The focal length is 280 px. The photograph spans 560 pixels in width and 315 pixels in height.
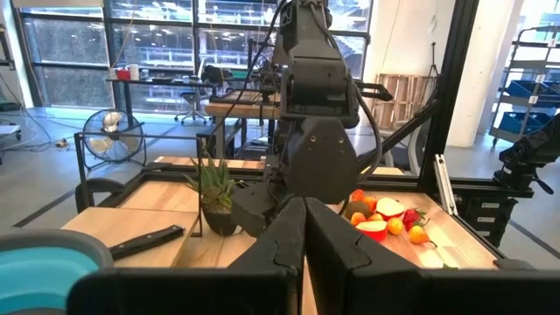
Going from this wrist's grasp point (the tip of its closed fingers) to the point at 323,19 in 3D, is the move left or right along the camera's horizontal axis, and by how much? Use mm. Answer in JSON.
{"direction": "right", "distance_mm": 47}

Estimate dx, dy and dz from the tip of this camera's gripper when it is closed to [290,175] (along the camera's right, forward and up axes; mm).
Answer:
(-2, 137, 6)

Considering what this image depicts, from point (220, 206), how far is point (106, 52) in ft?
14.95

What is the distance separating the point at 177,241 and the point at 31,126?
4475 millimetres

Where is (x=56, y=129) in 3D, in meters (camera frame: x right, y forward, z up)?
(-2.960, 3.683, 0.399)

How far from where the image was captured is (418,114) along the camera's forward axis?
67.5 cm

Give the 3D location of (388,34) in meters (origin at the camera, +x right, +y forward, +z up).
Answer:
(1.557, 4.125, 1.842)

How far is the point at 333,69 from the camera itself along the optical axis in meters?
0.30

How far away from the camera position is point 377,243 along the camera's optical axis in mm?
68

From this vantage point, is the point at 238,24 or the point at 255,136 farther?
the point at 238,24

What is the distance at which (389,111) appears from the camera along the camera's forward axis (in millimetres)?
4448

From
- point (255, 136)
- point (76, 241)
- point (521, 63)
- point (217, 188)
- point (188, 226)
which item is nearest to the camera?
point (76, 241)

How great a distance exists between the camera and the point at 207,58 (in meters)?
4.07

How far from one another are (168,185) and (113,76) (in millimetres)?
3562

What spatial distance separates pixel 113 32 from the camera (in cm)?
395.9

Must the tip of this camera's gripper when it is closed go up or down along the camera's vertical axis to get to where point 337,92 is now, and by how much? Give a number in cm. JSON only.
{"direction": "up", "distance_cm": 9.1}

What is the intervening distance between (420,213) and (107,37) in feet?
15.42

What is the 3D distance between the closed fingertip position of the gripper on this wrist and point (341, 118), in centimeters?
20.2

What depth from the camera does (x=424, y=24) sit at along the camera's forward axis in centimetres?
406.8

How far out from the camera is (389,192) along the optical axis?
725mm

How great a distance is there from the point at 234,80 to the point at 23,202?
2.14 m

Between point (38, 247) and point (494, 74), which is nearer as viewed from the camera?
point (38, 247)

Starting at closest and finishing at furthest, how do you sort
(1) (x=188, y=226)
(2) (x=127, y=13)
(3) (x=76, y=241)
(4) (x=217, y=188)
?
(3) (x=76, y=241), (1) (x=188, y=226), (4) (x=217, y=188), (2) (x=127, y=13)

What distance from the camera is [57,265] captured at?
0.920 feet

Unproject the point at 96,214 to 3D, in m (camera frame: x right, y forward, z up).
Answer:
(-0.311, 0.472, -0.092)

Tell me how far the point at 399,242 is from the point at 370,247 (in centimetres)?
51.1
